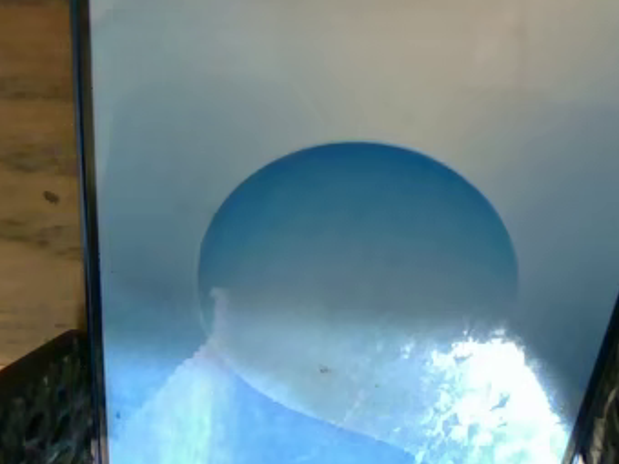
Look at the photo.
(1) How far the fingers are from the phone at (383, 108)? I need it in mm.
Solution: 46 millimetres
